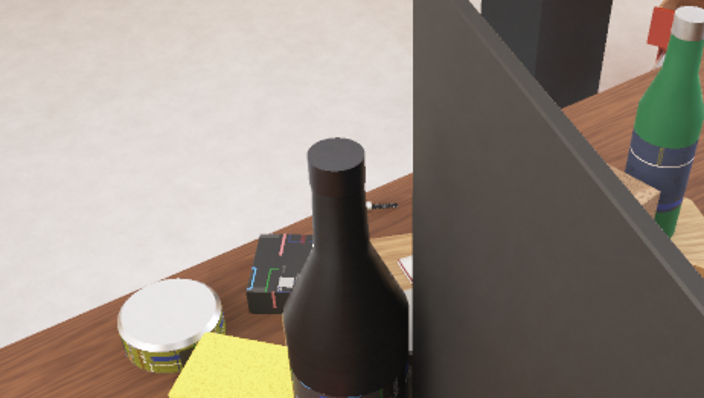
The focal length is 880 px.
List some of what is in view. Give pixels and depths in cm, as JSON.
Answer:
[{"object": "bottle", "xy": [671, 118], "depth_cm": 75.4}, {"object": "sponge", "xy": [238, 392], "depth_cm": 67.1}]

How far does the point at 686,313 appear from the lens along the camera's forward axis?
23.0cm

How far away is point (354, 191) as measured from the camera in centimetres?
46.1

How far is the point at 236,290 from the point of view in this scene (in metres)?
0.818

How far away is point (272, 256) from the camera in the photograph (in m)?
0.808

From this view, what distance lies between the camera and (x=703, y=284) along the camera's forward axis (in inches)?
9.06
